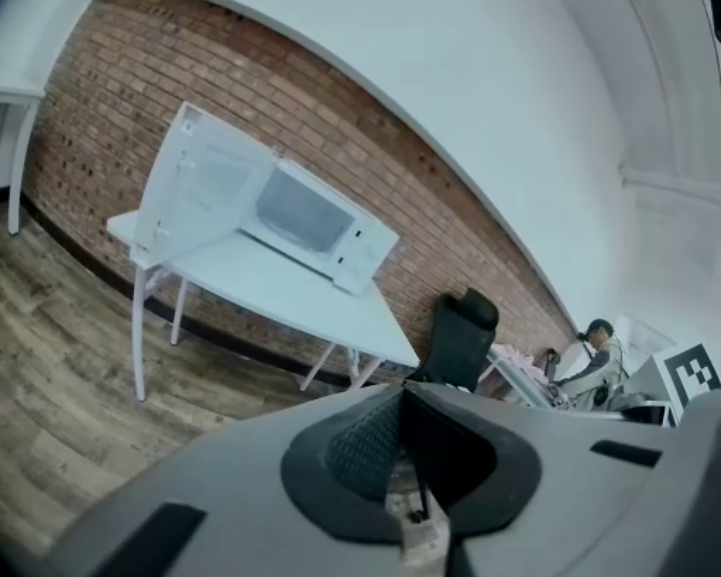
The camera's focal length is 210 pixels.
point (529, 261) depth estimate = 1146 millimetres
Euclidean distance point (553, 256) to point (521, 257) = 232 millimetres
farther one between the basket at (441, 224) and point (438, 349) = not in view
